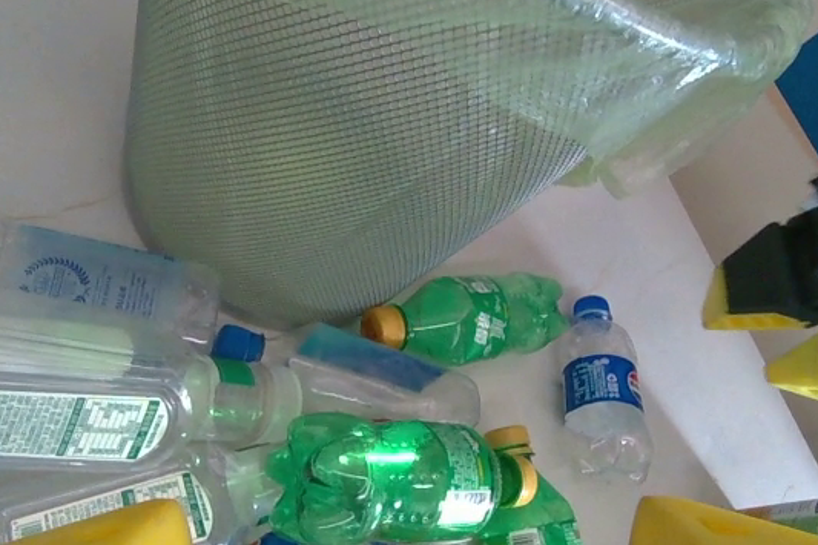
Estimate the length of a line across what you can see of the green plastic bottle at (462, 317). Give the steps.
Actual span ≈ 5.7 cm
Edge pixels: (456, 278), (470, 361)
Apparent span = √((470 - 456)² + (361 - 278)²) = 84 px
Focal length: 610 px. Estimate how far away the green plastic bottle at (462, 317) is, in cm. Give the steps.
Depth = focal length · actual span / apparent span = 610 · 5.7 / 84 = 41.4 cm
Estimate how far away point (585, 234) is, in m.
0.597
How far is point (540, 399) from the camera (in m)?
0.475
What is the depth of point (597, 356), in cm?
45.8
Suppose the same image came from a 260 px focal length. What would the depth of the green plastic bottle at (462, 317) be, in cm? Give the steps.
Depth = focal length · actual span / apparent span = 260 · 5.7 / 84 = 17.6 cm
